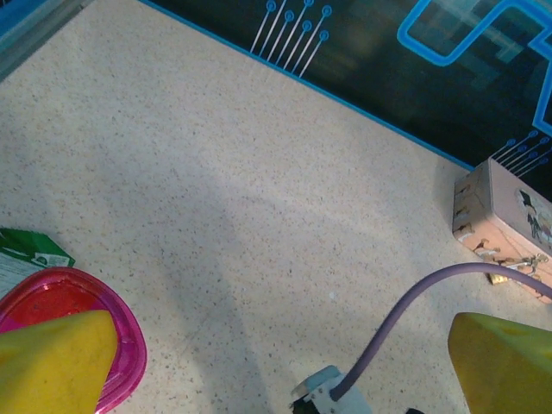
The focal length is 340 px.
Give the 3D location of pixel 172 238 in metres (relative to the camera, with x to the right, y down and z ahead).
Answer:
(-0.116, 0.036, 0.378)

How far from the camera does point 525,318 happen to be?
0.584m

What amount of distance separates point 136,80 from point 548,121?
2.681 ft

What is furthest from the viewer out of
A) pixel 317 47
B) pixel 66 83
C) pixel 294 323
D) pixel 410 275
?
pixel 317 47

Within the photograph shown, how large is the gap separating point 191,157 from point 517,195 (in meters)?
0.603

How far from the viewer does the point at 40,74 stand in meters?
0.415

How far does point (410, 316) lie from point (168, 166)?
0.388m

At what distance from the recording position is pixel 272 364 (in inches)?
13.90

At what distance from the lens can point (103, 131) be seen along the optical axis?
41.2 centimetres

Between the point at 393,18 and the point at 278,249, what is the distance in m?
0.469

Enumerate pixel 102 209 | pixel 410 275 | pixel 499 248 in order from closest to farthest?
pixel 102 209
pixel 410 275
pixel 499 248

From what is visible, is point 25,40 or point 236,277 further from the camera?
point 25,40

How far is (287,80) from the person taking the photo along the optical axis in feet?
2.128

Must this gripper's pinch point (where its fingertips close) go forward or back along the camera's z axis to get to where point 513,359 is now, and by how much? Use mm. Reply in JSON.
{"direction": "back", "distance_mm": 24}

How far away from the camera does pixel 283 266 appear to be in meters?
0.423

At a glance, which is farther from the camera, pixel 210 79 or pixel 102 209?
pixel 210 79

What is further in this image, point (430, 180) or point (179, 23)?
point (430, 180)

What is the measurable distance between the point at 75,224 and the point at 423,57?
0.648 meters

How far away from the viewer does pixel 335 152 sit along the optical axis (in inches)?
23.42

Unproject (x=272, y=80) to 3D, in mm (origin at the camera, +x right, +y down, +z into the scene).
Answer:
(-7, -236, 627)

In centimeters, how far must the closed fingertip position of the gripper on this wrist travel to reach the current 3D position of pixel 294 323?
31.3

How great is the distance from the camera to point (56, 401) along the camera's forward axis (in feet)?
0.236

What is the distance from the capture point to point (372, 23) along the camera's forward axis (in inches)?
23.69

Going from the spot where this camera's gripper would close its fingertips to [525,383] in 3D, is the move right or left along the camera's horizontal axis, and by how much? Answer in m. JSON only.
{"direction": "right", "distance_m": 0.048}

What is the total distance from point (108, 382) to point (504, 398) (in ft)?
0.709

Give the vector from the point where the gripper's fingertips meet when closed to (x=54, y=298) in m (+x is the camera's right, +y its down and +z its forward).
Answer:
(-0.142, 0.024, 0.118)

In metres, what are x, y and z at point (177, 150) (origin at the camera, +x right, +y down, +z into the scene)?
(-0.131, -0.074, 0.446)
